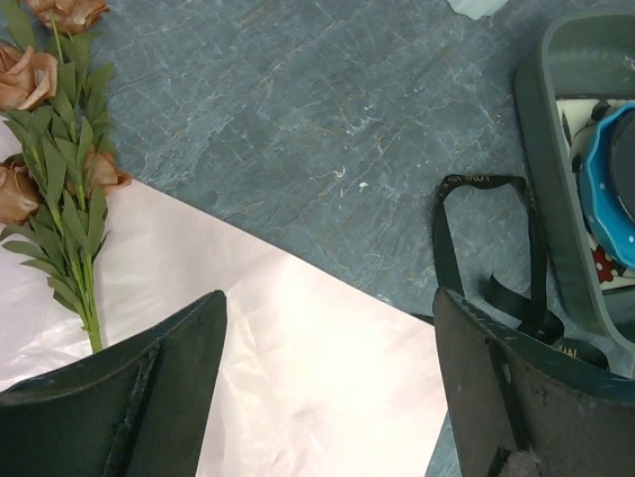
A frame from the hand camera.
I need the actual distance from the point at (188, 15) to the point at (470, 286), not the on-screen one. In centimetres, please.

roughly 35.7 centimetres

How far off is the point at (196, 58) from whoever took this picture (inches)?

Approximately 14.9 inches.

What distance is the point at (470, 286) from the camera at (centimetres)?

Close to 43.1 centimetres.

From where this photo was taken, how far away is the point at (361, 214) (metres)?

I'd estimate 0.406 metres.

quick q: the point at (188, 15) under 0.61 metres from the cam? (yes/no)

yes

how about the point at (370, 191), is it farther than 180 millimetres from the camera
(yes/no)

yes

